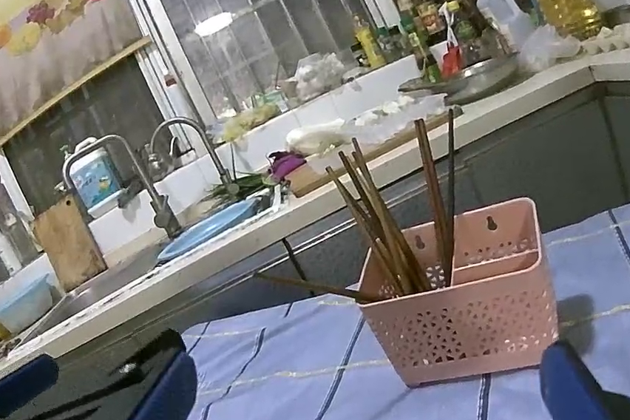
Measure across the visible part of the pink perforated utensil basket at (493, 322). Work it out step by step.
Real size ≈ 15.9 cm
Edge pixels: (364, 318), (550, 276)
Size in pixels = √((550 − 364)² + (318 − 276)²) = 191 px
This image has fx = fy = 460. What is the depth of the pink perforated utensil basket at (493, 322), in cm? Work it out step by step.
Distance from the camera = focal length × real size ÷ size in pixels = 460 × 15.9 ÷ 191 = 38.3 cm
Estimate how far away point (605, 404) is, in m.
0.076
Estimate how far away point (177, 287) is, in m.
0.815
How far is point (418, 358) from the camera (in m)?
0.395
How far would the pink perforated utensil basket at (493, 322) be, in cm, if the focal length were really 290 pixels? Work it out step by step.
Distance from the camera = focal length × real size ÷ size in pixels = 290 × 15.9 ÷ 191 = 24.1 cm
